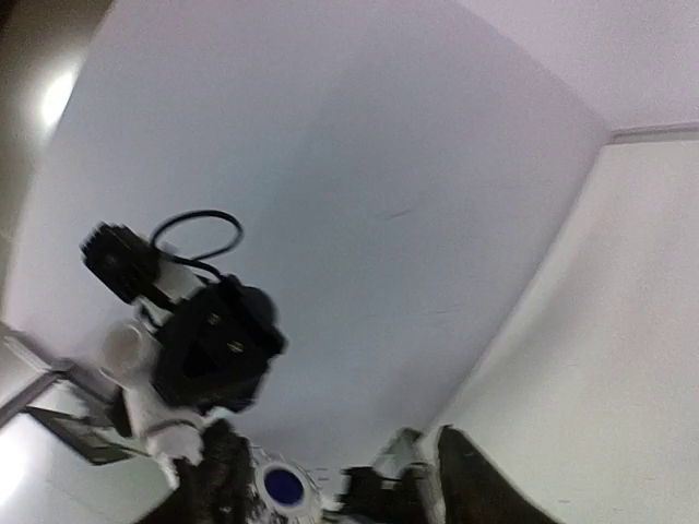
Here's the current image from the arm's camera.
Prompt: What's the distance to point (x=425, y=274) from the camera position? Give it in cm.
Response: About 64.6 centimeters

Prompt: How far away from the viewer does point (x=524, y=58) sit? Give it in cm.
Response: About 55.7 centimeters

Prompt: How far off is point (x=443, y=68) from whoever took this picture? Give it in cm.
Response: About 56.8 centimeters

Prompt: Tell me whether point (x=583, y=268) is closer to the camera than point (x=274, y=413). Write 1 for yes and 0 for no.
Response: 1

